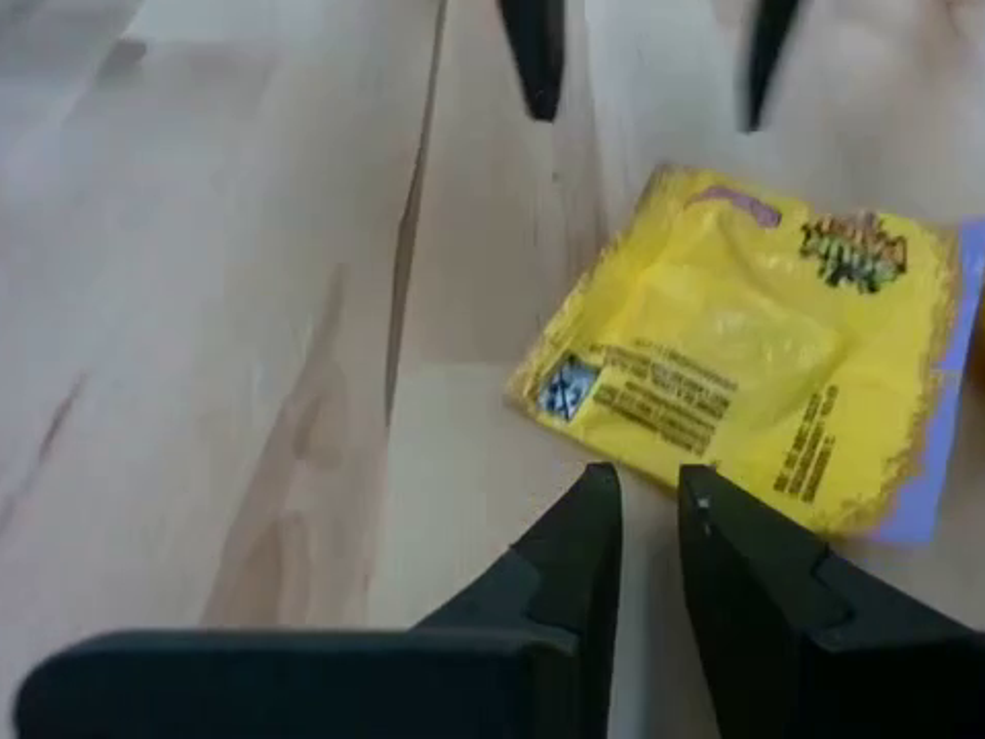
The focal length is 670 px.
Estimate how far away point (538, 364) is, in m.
0.126
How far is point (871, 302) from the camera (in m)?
0.130
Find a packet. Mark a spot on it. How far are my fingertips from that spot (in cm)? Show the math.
Where the fingertips would meet: pixel (652, 492), depth ≈ 11.0 cm
Packet: pixel (752, 349), depth ≈ 12.1 cm
Forward = object depth - fingertip depth = 12.1 - 11.0 = 1.1 cm
Right of the fingertips ≈ 1.9 cm
Down from the fingertips ≈ -2.4 cm
Distance = √(forward² + right² + down²) = √(1.1² + 1.9² + (-2.4)²) = 3.3 cm
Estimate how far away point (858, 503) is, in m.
0.104
